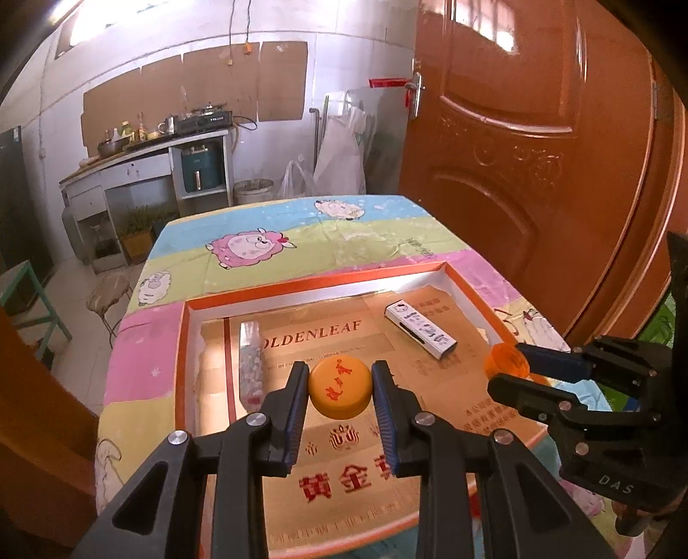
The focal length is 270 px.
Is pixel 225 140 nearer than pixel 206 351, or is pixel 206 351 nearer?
pixel 206 351

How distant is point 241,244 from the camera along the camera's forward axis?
0.372 metres

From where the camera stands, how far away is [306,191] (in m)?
1.169

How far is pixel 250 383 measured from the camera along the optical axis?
179mm

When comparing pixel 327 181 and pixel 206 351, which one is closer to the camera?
pixel 206 351

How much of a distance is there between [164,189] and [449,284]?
6.014 feet

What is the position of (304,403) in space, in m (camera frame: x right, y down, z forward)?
(-0.015, 0.042, 0.100)

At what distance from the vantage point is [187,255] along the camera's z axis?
346mm

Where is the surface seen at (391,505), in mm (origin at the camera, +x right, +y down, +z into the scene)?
(34, 139, 137)

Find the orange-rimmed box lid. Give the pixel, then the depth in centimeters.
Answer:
[318,286], 26.9 centimeters

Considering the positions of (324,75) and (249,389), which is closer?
(249,389)

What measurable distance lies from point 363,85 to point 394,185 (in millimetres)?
995

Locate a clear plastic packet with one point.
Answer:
(250, 359)

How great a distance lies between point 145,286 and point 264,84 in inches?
72.15

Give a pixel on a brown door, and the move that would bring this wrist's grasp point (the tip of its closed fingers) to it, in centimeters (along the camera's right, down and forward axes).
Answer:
[538,151], offset (45.0, -37.7, 27.4)

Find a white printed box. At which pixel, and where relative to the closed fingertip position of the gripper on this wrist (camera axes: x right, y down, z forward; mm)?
[419,329], offset (73, -7, 110)

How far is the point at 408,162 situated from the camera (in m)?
0.897

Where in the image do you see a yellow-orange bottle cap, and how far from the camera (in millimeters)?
[339, 387], 109 millimeters

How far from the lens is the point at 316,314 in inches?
10.53

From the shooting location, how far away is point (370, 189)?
1.511 m

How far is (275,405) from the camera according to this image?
88 millimetres

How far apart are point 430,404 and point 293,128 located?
1970 millimetres

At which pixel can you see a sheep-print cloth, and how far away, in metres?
(301, 228), 0.413 metres
